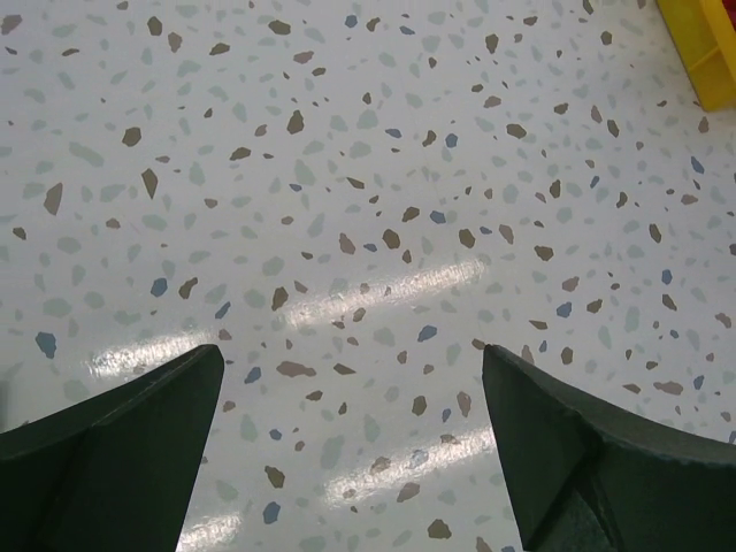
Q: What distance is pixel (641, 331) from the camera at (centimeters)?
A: 42.4
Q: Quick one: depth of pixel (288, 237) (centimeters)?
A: 38.5
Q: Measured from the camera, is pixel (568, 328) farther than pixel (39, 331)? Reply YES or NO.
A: YES
